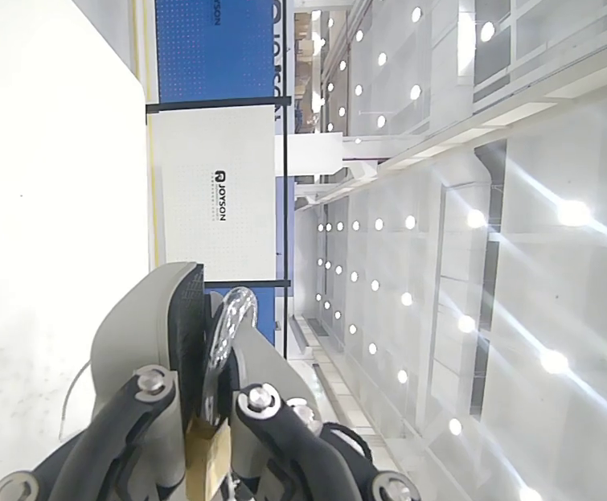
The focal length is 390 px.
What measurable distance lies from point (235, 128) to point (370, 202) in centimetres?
406.4

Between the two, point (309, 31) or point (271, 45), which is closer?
point (271, 45)

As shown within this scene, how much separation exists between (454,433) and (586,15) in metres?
4.184

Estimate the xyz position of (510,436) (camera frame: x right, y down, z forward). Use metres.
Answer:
(2.074, 1.862, 4.086)

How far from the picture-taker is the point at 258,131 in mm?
3045

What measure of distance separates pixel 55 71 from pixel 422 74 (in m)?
5.645

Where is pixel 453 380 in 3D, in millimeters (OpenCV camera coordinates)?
(1829, 1606, 5025)

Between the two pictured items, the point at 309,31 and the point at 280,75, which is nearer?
the point at 280,75

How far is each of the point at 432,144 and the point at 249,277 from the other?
300.7 cm

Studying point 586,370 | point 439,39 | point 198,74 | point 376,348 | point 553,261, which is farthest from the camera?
point 376,348

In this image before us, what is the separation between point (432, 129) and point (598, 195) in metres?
2.224

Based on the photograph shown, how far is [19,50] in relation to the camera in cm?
27.4

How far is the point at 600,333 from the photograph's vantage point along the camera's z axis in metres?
3.358

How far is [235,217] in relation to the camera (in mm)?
3060

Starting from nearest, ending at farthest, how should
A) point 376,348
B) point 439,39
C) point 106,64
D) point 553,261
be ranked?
point 106,64, point 553,261, point 439,39, point 376,348

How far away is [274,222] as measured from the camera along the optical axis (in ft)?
10.126

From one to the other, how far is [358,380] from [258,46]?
18.573ft

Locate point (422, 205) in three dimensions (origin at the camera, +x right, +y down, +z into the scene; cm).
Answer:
(151.6, -56.5, 558.7)

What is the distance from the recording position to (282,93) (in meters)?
3.097

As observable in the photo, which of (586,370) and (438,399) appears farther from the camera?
(438,399)

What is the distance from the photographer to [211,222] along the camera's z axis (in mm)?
3049

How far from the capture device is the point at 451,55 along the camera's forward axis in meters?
4.867

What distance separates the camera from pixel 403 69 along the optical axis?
5.697m
